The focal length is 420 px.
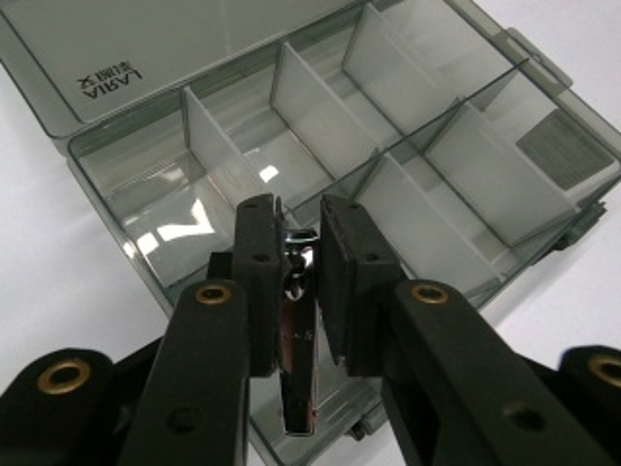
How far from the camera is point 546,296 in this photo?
20.4 cm

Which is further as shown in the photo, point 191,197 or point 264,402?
point 191,197

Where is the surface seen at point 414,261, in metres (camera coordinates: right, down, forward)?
(0.045, 0.012, 0.188)

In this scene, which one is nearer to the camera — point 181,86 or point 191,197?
point 181,86

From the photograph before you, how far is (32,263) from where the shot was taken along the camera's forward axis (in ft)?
0.52

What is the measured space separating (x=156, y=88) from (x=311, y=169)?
81mm

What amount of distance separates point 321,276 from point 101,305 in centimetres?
10.5

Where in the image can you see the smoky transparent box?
[462,146]

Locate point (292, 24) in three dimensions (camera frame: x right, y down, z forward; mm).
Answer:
(-10, -114, 229)

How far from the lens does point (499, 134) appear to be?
180mm

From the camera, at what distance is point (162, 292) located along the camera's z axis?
0.13 metres

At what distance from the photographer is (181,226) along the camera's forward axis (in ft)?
0.58

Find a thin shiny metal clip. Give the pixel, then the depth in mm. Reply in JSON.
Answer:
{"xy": [297, 358], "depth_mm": 96}

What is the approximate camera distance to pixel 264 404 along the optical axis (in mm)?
157

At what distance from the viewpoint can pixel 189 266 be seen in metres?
0.17

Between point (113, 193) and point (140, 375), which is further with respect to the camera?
point (113, 193)

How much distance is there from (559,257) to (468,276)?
0.08 metres

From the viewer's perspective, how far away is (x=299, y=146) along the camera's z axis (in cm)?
20.5

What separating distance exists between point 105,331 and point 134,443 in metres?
0.12
